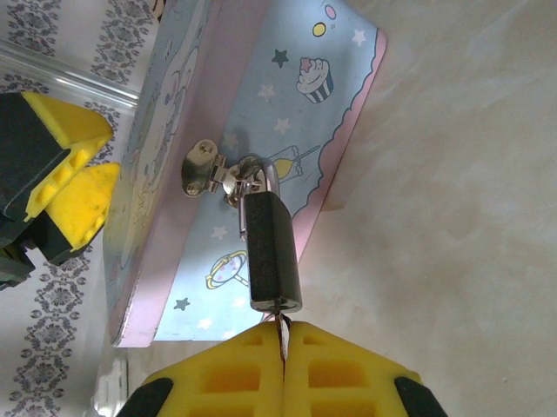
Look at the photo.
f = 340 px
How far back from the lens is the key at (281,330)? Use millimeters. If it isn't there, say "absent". approx. 84 mm
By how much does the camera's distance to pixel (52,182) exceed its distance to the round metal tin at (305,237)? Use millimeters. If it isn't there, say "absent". absent
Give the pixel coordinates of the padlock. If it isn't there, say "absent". (271,252)
